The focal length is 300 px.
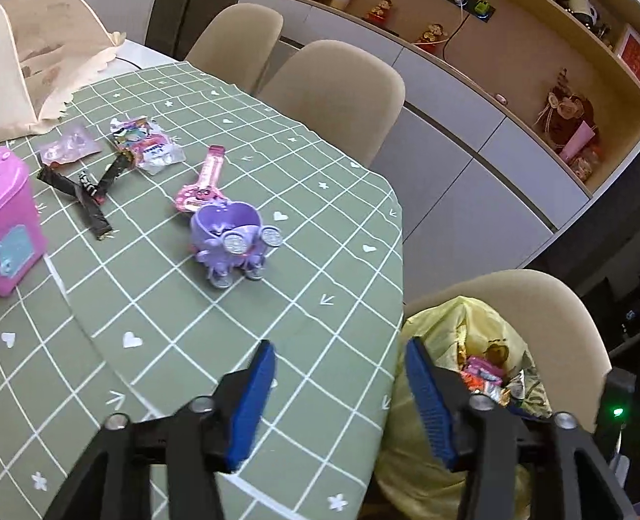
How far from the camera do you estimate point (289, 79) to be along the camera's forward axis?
31.78 inches

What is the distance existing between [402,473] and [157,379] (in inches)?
8.96

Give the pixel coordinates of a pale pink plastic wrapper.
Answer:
(69, 149)

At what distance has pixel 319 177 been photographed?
40.9 cm

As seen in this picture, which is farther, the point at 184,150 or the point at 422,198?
the point at 422,198

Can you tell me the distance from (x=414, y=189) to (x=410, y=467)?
103.1 cm

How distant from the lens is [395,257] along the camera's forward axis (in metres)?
0.36

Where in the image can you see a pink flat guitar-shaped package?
(204, 184)

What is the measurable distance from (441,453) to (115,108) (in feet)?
1.76

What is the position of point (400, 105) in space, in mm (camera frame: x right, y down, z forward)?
(211, -421, 720)

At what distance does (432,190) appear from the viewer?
106.2cm

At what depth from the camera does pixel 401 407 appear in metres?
0.24

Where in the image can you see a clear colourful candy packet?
[145,144]

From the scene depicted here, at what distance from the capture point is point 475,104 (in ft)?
2.69

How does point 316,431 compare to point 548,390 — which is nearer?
point 316,431

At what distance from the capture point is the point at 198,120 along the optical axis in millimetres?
392

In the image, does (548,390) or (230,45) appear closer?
(548,390)

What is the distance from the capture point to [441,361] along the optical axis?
0.748 feet

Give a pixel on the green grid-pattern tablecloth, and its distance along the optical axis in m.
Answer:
(292, 304), 0.268 m

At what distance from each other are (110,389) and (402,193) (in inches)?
44.68

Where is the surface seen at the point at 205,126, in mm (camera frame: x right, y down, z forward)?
(-169, -197, 391)
